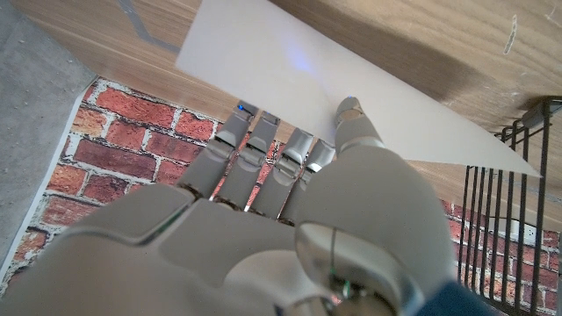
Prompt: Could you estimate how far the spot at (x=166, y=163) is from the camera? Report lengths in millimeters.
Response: Around 517 mm

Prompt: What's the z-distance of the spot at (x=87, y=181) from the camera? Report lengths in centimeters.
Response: Around 47.2 cm

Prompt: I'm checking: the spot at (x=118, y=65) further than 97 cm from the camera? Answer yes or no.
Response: No

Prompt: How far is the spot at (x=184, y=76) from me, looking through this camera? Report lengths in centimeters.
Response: Around 36.7 cm

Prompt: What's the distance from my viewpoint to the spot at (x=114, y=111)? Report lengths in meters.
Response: Around 0.504 m

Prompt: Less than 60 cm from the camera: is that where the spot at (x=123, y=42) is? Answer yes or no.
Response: Yes

